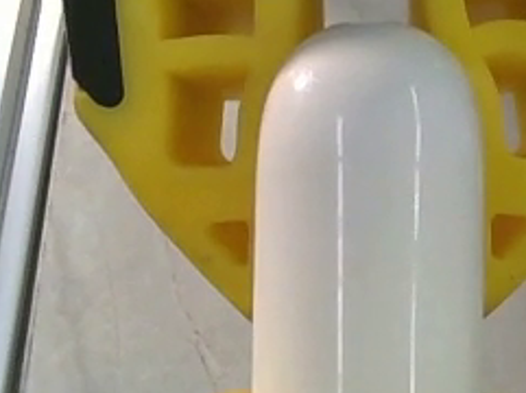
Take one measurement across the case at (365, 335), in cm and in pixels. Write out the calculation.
True size: about 2.0 cm
Edge pixels: (254, 334), (481, 337)
Apparent size = sqrt((481 - 254)^2 + (337 - 334)^2) = 227 px
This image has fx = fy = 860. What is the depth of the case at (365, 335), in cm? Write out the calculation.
Distance from the camera = focal length * true size / apparent size = 860 * 2.0 / 227 = 7.6 cm
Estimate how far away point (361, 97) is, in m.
0.072
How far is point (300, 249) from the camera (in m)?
0.072
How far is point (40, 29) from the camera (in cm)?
37.0
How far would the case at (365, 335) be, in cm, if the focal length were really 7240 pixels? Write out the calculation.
Distance from the camera = focal length * true size / apparent size = 7240 * 2.0 / 227 = 63.8 cm
